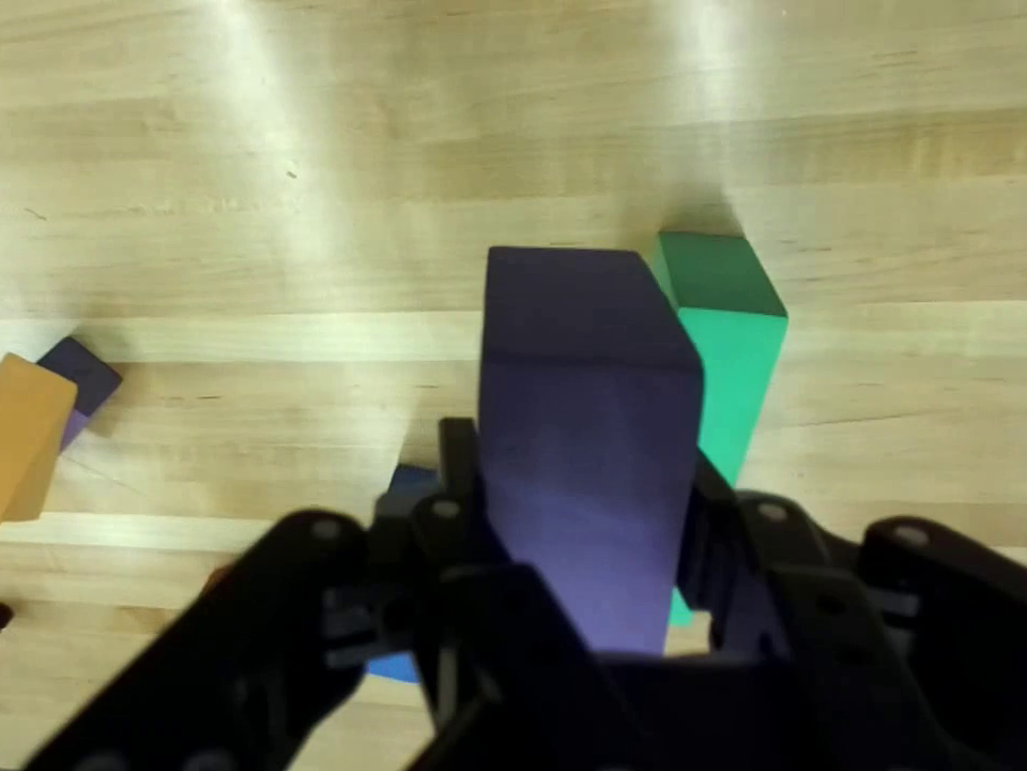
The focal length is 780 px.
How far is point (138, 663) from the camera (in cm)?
9.0
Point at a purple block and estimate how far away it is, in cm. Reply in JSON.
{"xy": [589, 373], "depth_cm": 13.0}
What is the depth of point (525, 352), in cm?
13.3
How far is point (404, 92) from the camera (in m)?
0.319
